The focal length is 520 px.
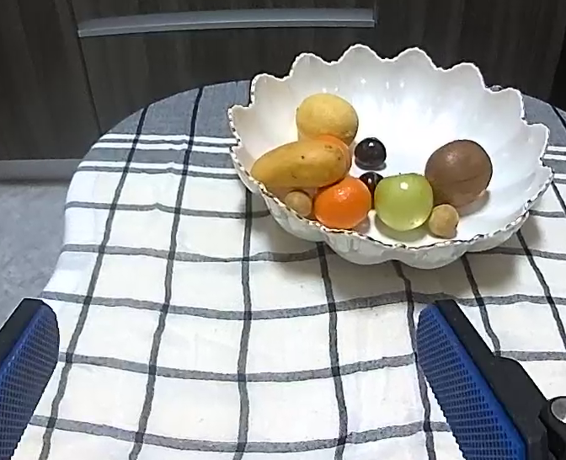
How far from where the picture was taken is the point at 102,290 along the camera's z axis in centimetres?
38.2

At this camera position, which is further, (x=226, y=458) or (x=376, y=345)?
(x=376, y=345)

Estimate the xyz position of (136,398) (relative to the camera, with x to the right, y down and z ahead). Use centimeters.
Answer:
(-9.3, 11.2, 31.7)

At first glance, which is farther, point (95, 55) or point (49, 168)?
point (49, 168)

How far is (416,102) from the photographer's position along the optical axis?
0.518m

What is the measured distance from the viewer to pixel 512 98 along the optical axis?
0.453 m

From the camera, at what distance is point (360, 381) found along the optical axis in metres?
0.331

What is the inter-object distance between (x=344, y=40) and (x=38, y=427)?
0.856 meters

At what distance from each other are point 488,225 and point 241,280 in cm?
20.8

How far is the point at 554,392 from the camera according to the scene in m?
0.313

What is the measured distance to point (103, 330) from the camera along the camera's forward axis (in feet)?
1.165

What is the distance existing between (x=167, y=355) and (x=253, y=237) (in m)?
0.129

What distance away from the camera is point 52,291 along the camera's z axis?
0.378m

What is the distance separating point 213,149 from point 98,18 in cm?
57.5

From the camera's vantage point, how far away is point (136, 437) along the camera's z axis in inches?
11.70

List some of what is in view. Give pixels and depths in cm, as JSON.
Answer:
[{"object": "checked cloth", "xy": [244, 403], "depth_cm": 31.9}]

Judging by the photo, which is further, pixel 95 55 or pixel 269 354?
pixel 95 55

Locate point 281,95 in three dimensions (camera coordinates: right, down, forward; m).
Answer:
(0.000, -0.130, 0.493)
